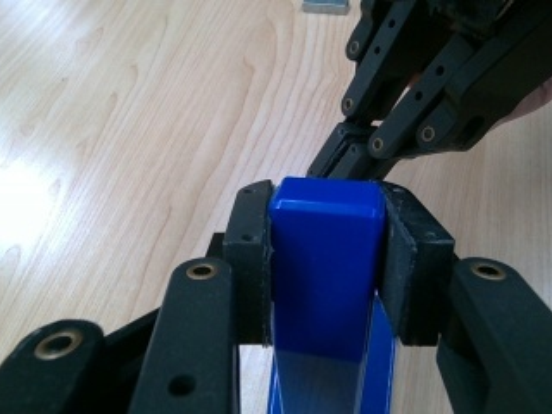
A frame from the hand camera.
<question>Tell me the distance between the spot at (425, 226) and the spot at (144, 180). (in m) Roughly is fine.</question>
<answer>0.21 m</answer>
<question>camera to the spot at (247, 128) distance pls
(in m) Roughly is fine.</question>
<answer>0.26 m</answer>
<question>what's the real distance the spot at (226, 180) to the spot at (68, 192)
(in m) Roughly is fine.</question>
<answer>0.11 m</answer>
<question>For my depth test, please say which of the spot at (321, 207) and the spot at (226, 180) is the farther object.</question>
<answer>the spot at (226, 180)</answer>
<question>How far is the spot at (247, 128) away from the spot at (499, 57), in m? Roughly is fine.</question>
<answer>0.18 m</answer>
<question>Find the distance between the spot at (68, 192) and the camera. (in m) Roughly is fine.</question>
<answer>0.26 m</answer>
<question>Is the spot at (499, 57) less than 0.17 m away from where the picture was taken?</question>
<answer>yes</answer>
